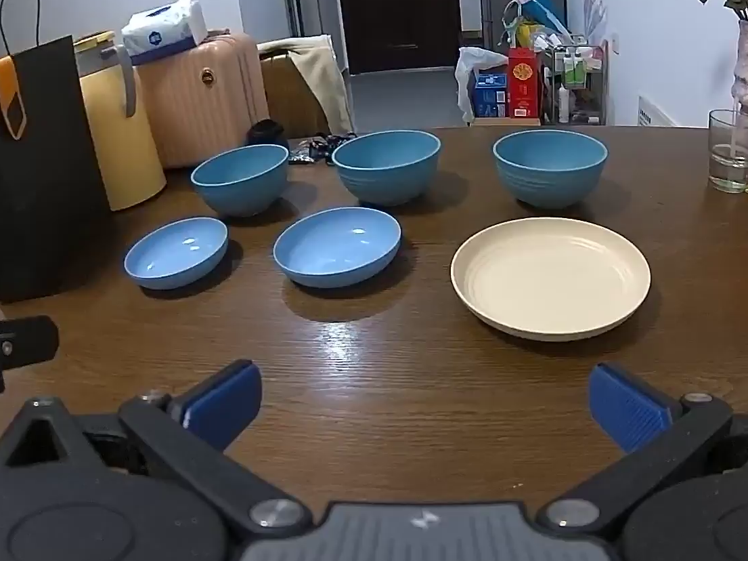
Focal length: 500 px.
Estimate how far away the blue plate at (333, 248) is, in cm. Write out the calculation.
Real span ~ 14.6 cm
Edge pixels: (274, 258), (400, 237)
Span in pixels = sqrt((400 - 274)**2 + (258 - 237)**2) = 128 px
Distance = focal length * real span / span in pixels = 500 * 14.6 / 128 = 57.0 cm
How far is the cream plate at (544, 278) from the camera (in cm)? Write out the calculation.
Real span ~ 19.7 cm
Edge pixels: (451, 279), (650, 279)
Span in pixels = 650 - 451 = 199 px
Distance = focal length * real span / span in pixels = 500 * 19.7 / 199 = 49.5 cm
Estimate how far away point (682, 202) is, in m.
0.637
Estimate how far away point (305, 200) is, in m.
0.740
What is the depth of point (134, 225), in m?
0.729
